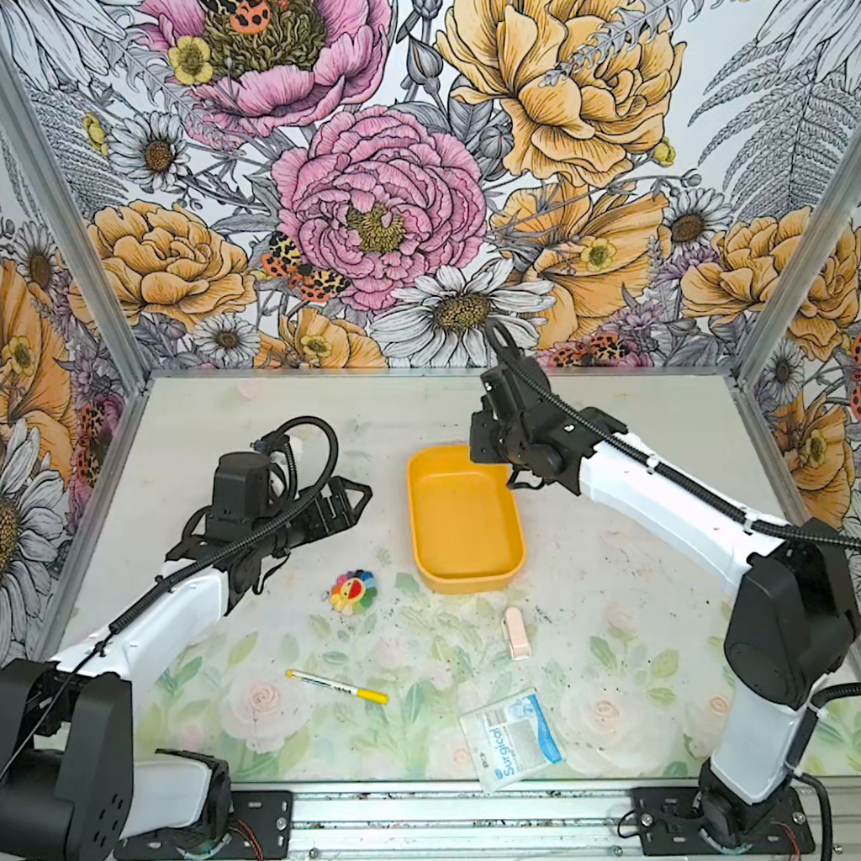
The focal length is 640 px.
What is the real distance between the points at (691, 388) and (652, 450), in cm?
70.7
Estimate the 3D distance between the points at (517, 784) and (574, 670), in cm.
16.9
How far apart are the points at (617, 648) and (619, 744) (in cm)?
12.6
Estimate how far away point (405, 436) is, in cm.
113.9
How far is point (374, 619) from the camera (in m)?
0.92
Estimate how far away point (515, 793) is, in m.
0.79
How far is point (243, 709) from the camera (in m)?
0.84
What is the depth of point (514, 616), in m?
0.89
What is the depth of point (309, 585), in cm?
95.5
